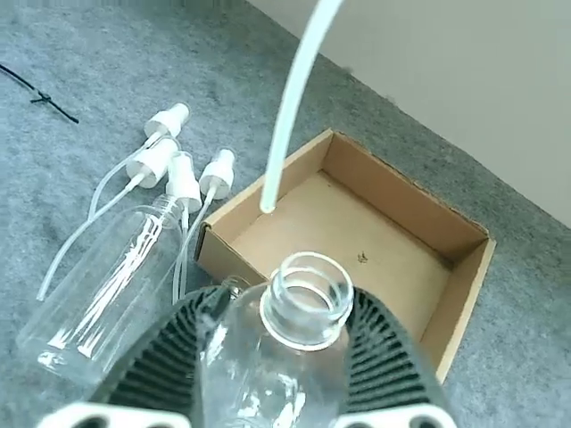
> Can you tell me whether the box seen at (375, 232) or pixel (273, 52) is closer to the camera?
the box seen at (375, 232)
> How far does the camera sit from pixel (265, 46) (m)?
approx. 0.469m
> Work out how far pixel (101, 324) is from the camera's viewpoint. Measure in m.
approx. 0.211m
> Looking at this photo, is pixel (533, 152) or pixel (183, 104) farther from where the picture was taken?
pixel (533, 152)
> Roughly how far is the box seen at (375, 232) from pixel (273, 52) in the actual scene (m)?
approx. 0.263m
